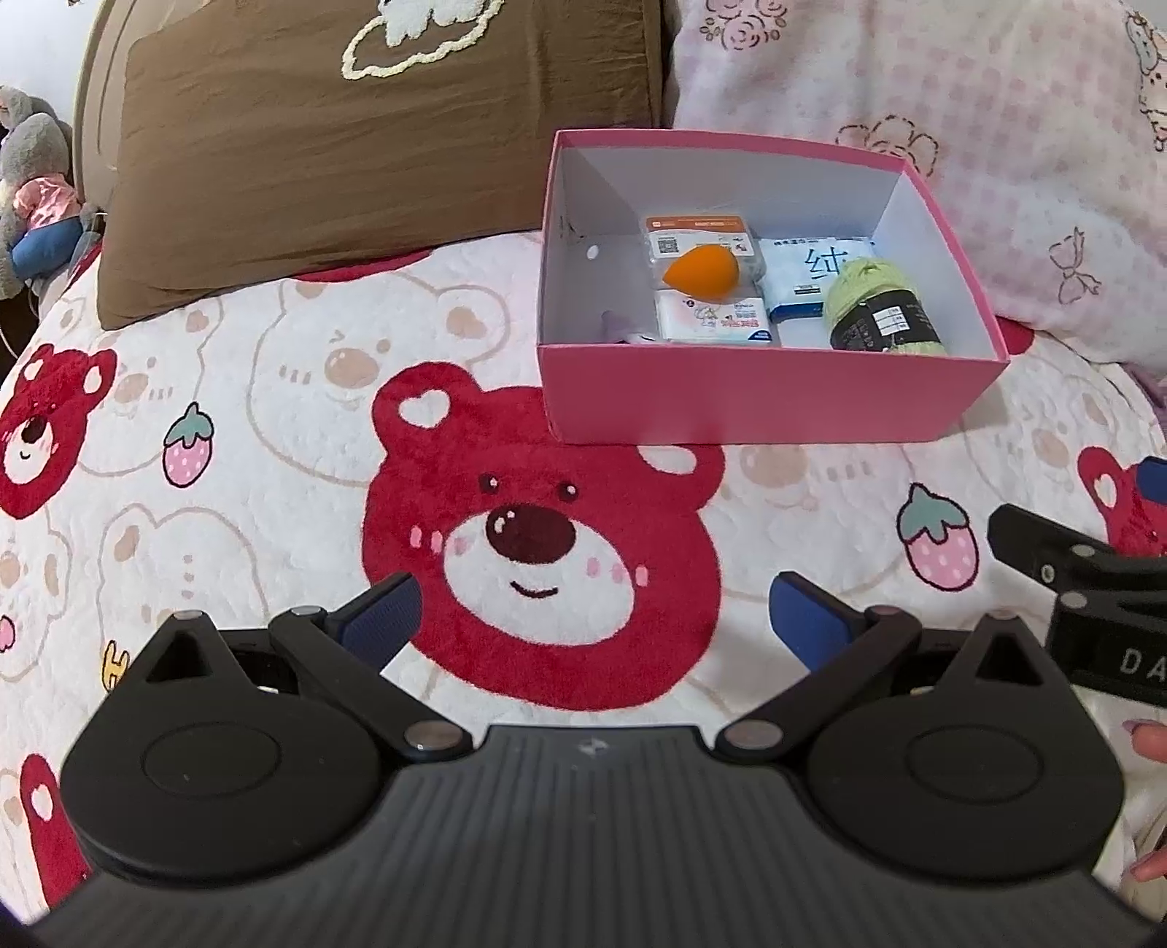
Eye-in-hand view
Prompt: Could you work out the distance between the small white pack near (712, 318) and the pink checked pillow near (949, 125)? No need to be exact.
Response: They're about 27 cm apart.

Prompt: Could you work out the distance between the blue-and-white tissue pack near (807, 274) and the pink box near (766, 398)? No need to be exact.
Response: They're about 15 cm apart.

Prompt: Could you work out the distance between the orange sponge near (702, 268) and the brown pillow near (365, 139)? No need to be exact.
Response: They're about 29 cm apart.

